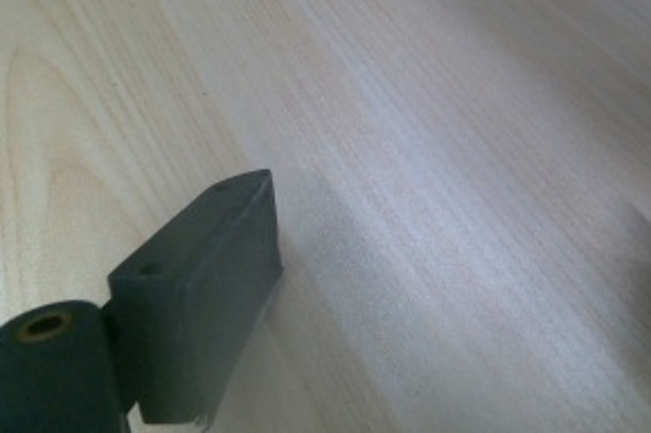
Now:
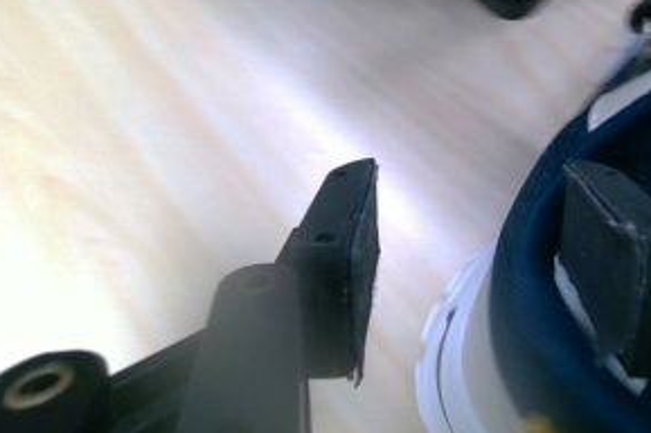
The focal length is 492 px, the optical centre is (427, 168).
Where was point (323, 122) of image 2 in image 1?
[580, 157]
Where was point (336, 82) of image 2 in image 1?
[600, 94]
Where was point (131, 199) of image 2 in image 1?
hidden
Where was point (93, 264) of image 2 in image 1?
hidden
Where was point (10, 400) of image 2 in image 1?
on the gripper
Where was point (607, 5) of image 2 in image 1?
out of view
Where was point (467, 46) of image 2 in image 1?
out of view
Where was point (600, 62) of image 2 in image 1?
out of view
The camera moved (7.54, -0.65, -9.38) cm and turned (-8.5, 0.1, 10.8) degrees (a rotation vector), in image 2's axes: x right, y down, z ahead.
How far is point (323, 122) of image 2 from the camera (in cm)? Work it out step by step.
Same point in image 1: (580, 157)
Lens distortion: small
Corrected for the turn = (580, 157) rotated by (8.5, -0.1, -10.8) degrees = (570, 54)
Disparity in x = 570 - 323 = 247 px
Pixels from centre = 570 - 427 = 143 px
Depth = (focal length * move right - pixels from centre * move ahead) / disparity = (492 * 7.54 - 143 * (-9.38)) / 247 = (3709.68 - (-1341.34)) / 247 = 5051.02 / 247 = 20.4 cm
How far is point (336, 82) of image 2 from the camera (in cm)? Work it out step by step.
Same point in image 1: (600, 94)
Lens distortion: small
Corrected for the turn = (600, 94) rotated by (8.5, -0.1, -10.8) degrees = (581, -15)
Disparity in x = 581 - 336 = 245 px
Pixels from centre = 581 - 427 = 154 px
Depth = (focal length * move right - pixels from centre * move ahead) / disparity = (492 * 7.54 - 154 * (-9.38)) / 245 = (3709.68 - (-1444.52)) / 245 = 5154.2 / 245 = 21.0 cm
